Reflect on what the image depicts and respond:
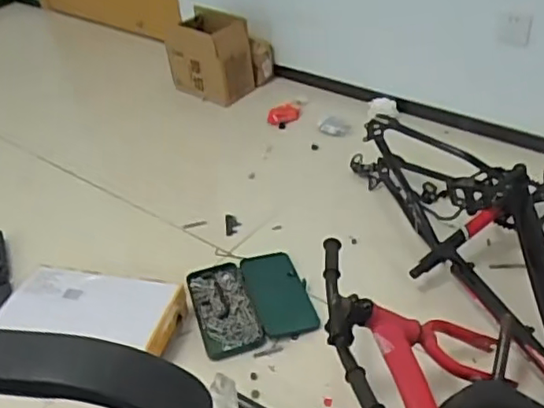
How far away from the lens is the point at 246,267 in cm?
142.6

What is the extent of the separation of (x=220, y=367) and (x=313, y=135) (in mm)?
882

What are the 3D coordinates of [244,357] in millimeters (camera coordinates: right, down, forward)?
(-55, 308, 1238)

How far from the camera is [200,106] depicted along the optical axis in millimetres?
2022

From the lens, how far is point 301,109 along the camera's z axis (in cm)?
197.0

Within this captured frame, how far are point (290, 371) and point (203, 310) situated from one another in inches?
9.91

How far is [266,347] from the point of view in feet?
4.109

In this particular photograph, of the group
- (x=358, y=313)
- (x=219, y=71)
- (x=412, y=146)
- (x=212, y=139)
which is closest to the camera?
(x=358, y=313)

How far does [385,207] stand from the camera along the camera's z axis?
1.569m

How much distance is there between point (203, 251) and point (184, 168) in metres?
0.308

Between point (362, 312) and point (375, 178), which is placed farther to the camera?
point (375, 178)

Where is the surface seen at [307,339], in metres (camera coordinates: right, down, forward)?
(0.073, 0.278, 1.263)

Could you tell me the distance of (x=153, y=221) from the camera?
166.0 cm

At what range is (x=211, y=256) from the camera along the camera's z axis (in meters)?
1.492

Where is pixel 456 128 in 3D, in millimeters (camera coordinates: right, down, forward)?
(519, -212, 1720)

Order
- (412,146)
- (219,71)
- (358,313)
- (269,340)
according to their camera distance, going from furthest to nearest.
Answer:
(219,71) → (412,146) → (269,340) → (358,313)

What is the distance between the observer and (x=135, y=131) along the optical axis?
1.864m

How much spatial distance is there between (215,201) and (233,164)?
0.161m

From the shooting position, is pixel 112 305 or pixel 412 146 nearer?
pixel 112 305

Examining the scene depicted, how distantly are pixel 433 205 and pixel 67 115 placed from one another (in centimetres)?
112.5

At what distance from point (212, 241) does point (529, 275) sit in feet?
2.431

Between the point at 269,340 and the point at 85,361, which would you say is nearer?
the point at 85,361

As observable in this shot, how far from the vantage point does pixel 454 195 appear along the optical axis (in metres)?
1.275
